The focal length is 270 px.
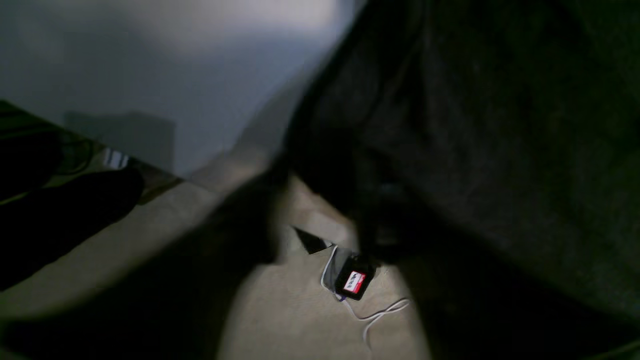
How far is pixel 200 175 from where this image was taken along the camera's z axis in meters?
0.158

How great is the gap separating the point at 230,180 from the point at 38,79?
115 mm

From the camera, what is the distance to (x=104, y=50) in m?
0.141

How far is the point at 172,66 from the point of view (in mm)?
144

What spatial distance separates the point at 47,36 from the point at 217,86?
0.091 m

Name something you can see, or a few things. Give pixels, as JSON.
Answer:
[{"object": "cloth", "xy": [475, 150]}]

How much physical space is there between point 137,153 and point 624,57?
0.927ft

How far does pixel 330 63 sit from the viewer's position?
142 mm

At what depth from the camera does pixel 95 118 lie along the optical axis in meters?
0.149

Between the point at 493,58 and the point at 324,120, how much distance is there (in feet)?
0.292

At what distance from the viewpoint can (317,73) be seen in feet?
0.474

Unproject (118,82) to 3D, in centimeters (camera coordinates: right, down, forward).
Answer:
(-11.1, -5.4, 14.5)

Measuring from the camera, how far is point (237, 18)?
14.0 centimetres

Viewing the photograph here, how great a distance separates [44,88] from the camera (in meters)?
0.144

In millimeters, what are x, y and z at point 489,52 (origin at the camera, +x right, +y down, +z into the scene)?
(81, -64, 133)
